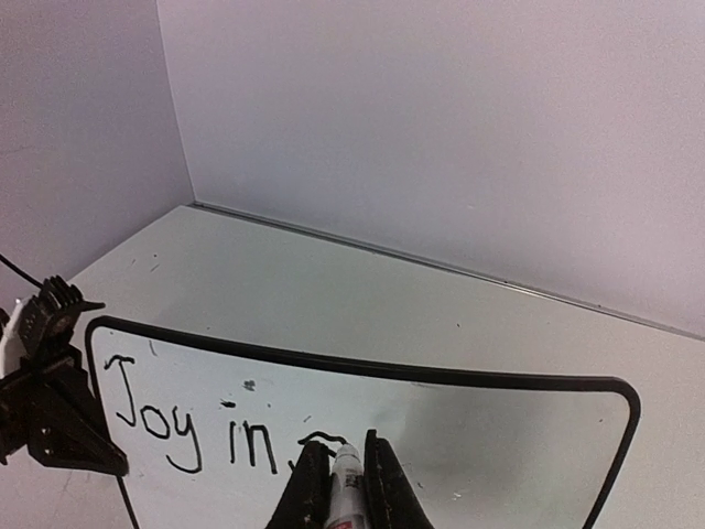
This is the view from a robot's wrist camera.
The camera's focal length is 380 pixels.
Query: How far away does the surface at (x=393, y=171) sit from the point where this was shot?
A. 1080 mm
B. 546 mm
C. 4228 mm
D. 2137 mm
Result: B
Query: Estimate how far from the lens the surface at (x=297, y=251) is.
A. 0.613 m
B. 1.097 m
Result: A
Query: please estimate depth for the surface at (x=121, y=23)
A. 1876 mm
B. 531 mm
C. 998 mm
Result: B
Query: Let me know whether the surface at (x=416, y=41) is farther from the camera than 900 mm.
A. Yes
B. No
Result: B
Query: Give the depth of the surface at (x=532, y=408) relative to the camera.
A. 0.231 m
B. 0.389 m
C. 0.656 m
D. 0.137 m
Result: D
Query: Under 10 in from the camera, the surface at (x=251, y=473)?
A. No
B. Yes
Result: B
